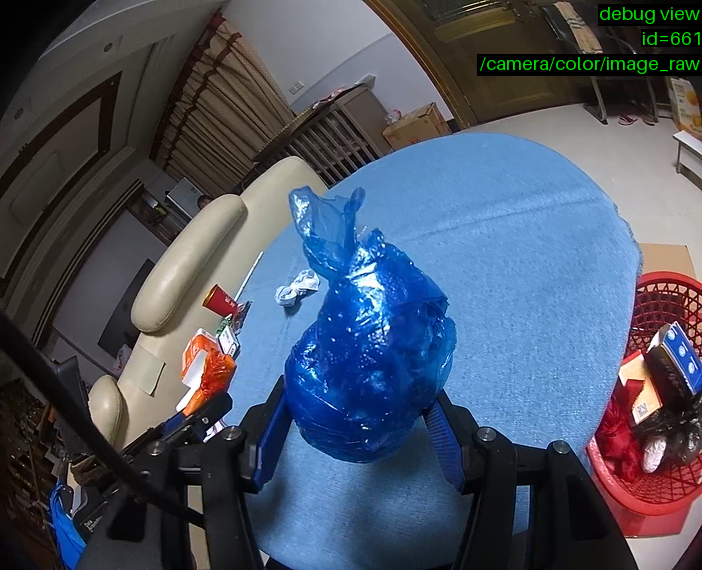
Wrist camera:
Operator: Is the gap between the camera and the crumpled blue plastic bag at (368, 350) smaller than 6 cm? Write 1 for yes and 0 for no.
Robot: 0
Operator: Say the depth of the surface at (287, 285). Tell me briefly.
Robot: Somewhere near 52.8 cm.
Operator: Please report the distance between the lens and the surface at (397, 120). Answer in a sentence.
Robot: It's about 192.5 cm away.
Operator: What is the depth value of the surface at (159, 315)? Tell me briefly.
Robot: Maybe 58.5 cm.
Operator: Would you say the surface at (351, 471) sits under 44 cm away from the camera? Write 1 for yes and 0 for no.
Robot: 1
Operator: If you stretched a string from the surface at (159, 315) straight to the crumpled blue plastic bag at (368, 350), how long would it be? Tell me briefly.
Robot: About 72.3 cm.
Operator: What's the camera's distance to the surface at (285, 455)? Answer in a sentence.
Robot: The surface at (285, 455) sits about 26.4 cm away.
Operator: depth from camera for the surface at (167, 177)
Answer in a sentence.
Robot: I'd estimate 332.8 cm.
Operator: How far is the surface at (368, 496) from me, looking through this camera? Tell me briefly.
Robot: Around 18.2 cm.
